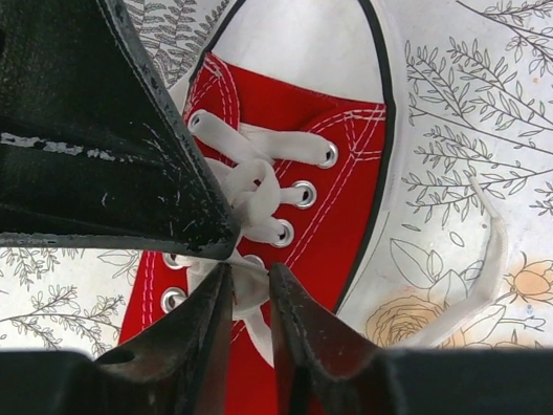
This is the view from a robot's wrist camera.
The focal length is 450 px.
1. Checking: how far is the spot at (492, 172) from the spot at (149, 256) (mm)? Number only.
141
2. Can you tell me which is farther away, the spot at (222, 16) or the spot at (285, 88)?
spot at (222, 16)
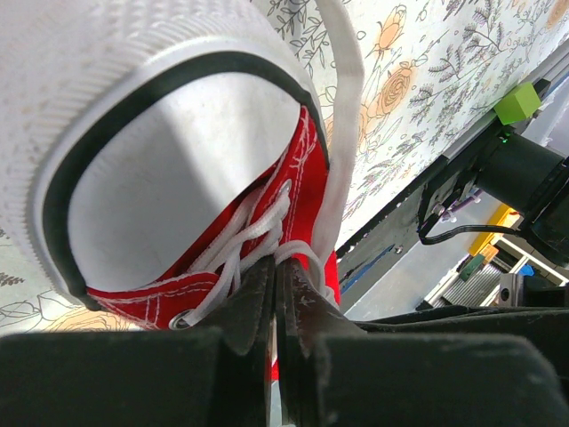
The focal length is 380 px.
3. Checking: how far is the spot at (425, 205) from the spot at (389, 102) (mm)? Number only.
169
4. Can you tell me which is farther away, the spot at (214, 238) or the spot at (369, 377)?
spot at (214, 238)
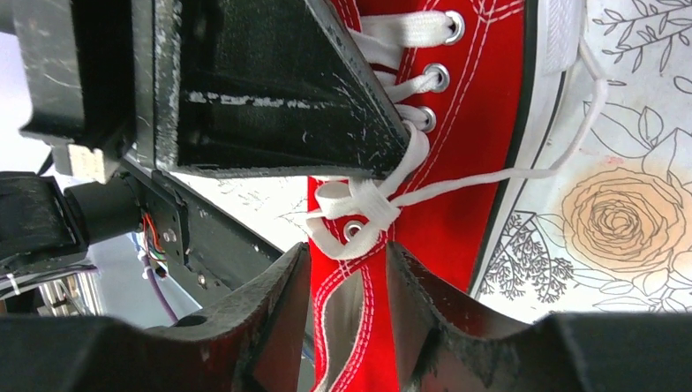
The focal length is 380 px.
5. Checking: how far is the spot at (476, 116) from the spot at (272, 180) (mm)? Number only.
168
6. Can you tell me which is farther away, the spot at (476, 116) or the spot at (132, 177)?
spot at (132, 177)
